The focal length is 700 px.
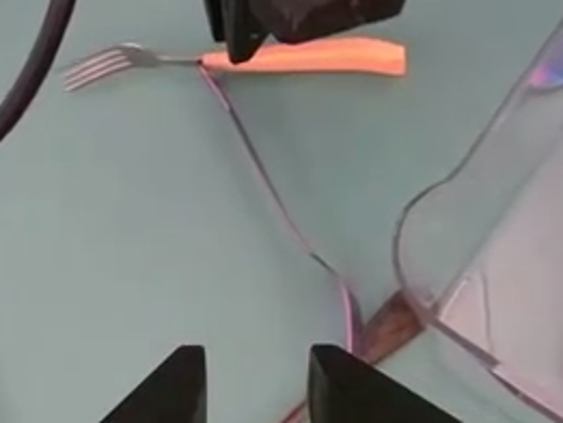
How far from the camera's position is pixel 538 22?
14.96 inches

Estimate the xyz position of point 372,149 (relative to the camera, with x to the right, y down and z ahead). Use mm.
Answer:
(44, -31, 366)

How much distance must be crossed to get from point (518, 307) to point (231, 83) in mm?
193

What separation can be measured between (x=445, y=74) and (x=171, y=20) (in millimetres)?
166

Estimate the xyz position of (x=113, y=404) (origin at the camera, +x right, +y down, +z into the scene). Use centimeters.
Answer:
(-8.3, 9.5, 33.3)

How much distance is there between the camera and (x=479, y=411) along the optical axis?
0.303m

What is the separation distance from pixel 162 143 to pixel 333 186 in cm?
10.1

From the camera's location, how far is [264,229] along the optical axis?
35.8 cm

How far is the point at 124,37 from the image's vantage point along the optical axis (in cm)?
43.1

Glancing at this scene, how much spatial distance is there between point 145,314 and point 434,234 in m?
0.147

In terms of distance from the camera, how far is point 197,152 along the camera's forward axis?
1.265ft

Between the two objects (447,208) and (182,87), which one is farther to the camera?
(182,87)

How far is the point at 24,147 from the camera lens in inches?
16.11

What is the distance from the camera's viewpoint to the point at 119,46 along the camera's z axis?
0.428 m

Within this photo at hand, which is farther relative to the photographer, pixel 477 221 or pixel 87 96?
pixel 87 96

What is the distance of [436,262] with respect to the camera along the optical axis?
0.335 metres
